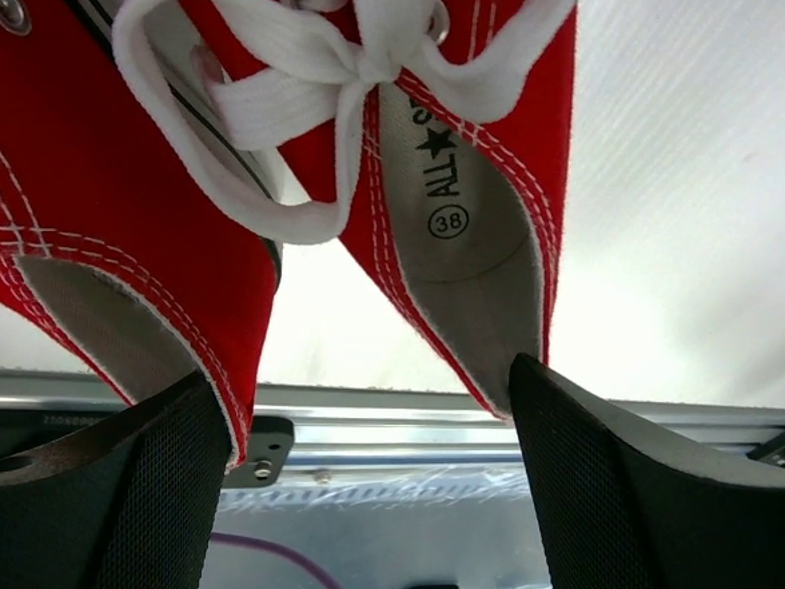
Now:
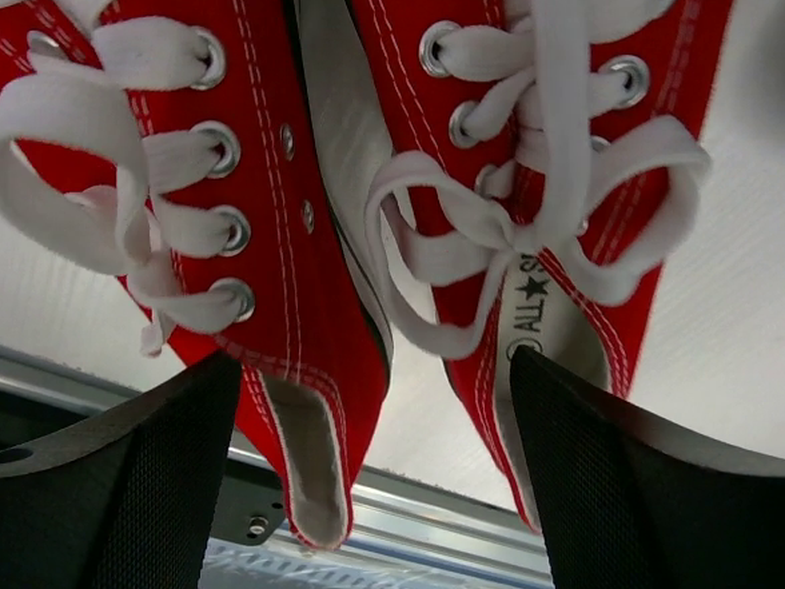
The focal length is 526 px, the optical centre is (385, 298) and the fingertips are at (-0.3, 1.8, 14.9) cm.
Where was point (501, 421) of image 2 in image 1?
[423, 305]
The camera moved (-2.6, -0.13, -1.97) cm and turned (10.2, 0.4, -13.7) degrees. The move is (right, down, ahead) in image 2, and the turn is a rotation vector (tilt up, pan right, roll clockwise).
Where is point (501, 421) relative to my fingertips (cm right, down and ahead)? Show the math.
Same point in image 1: (423, 305)
Lens distortion: small
Corrected for the turn = (423, 305) rotated by (-10.2, -0.4, 13.7) degrees = (406, 408)
Disparity in x = 406 - 501 = -95 px
Pixels from centre = 406 - 385 = 21 px
Depth = (focal length * move right - pixels from centre * move ahead) / disparity = (526 * (-2.6) - 21 * (-1.97)) / (-95) = (-1367.6 - (-41.37)) / (-95) = -1326.23 / (-95) = 14.0 cm
Right of the camera = (x - centre x) * depth / focal length = (501 - 385) * 14.0 / 526 = 3.1 cm
Down from the camera = (y - centre y) * depth / focal length = (421 - 298) * 14.0 / 526 = 3.3 cm
Offset = (right, down, depth) - fingertips = (3.1, 3.3, 14.0) - (-0.3, 1.8, 14.9) = (3.4, 1.5, -0.9) cm
Would closing now pinch that exact spot? maybe
